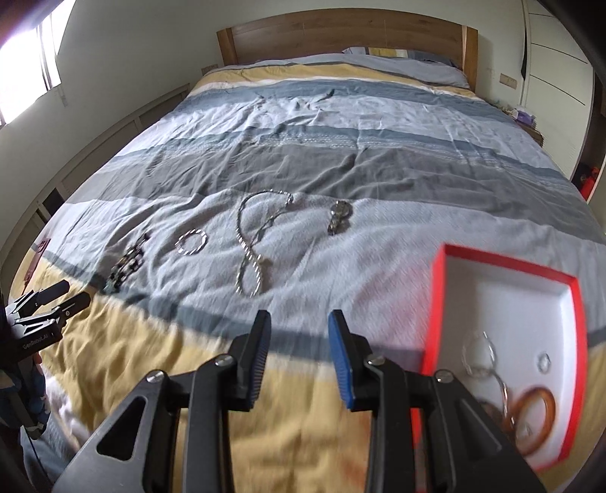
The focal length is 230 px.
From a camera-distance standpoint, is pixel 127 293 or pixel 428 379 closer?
pixel 428 379

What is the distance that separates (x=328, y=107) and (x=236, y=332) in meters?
0.616

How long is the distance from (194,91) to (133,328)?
142.1 centimetres

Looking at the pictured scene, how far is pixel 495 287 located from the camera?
174mm

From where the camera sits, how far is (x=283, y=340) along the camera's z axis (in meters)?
0.185

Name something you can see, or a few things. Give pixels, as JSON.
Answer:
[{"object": "small ring", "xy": [543, 362]}, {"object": "chain", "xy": [253, 243]}, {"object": "thin silver hoop", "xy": [481, 353]}, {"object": "red box", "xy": [503, 266]}, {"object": "amber ring", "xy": [534, 413]}]

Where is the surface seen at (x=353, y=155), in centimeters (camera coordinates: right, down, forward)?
(9.0, -16.7, 35.8)

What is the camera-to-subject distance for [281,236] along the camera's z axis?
25.9 centimetres

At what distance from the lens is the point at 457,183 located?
28.3 cm

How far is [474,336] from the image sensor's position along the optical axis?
0.155 meters

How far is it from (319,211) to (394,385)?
23.8 centimetres

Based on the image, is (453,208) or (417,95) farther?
(417,95)

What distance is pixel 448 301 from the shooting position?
17.8 cm

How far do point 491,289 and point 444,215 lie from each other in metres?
0.109

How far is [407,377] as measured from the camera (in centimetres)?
6.8

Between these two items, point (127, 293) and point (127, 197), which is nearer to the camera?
point (127, 293)

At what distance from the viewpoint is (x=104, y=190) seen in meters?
0.442

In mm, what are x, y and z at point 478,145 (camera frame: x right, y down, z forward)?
(411, -253, 371)
